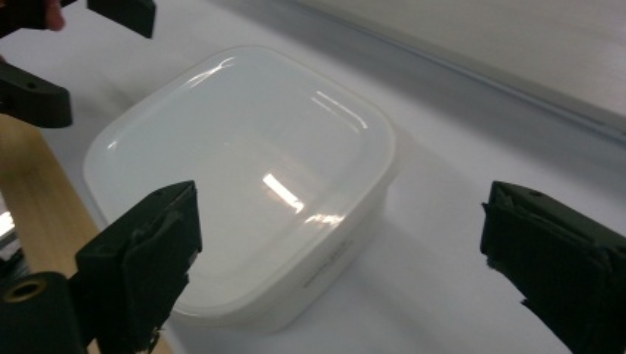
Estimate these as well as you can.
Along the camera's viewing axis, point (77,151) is 24.9 cm out.
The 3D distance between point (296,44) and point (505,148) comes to 18.7 cm.
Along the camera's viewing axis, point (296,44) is 28.2 cm out.
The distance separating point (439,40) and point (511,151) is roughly 9.7 cm.
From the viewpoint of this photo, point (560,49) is 20.9 cm away.
